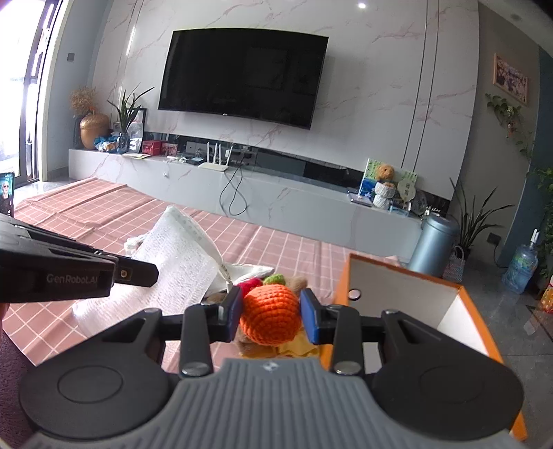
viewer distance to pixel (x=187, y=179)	5.5 feet
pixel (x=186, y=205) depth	5.7 feet
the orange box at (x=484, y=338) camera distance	0.7 feet
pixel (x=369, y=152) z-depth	5.3 feet
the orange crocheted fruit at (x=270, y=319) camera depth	0.4 feet
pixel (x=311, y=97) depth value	4.8 feet
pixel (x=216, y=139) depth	5.9 feet
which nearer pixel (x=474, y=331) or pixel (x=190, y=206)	Pixel (x=474, y=331)
